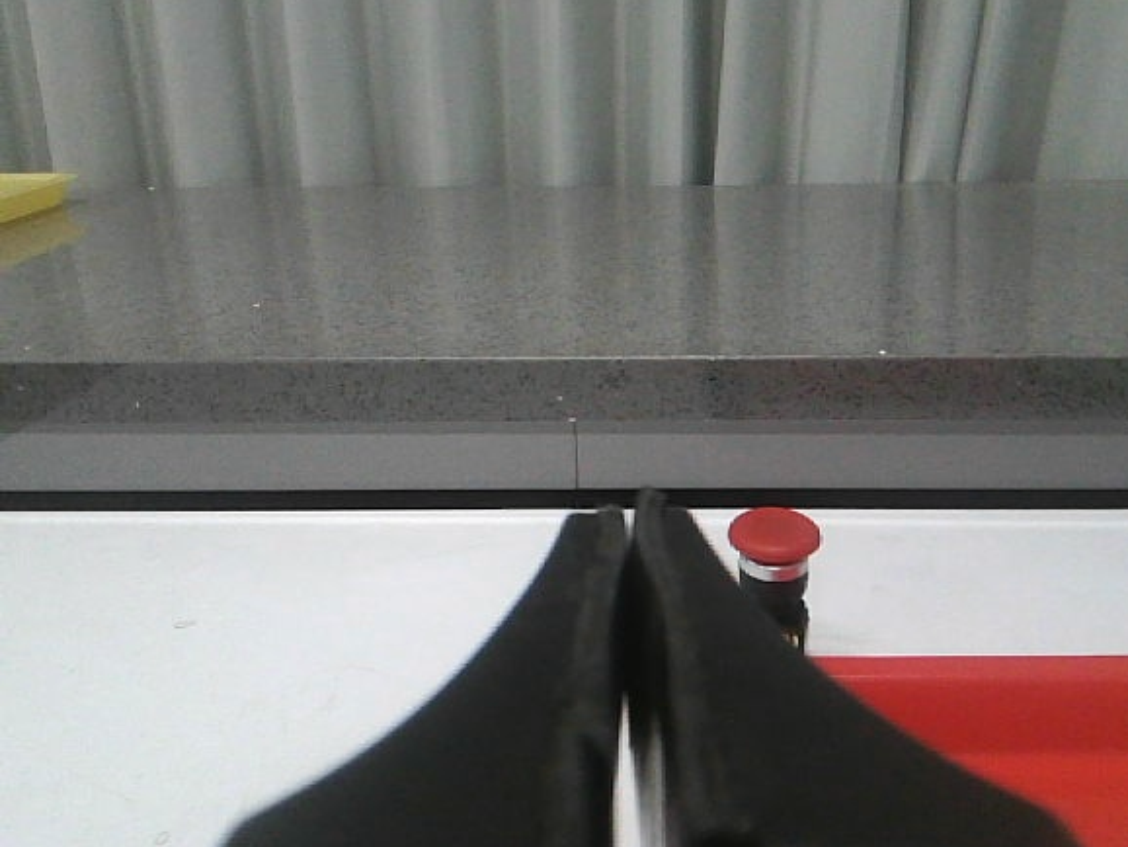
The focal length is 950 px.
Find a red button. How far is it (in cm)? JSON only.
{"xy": [769, 535], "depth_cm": 39.5}
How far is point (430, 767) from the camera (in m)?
0.066
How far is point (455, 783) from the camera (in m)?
0.064
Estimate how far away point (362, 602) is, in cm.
49.0
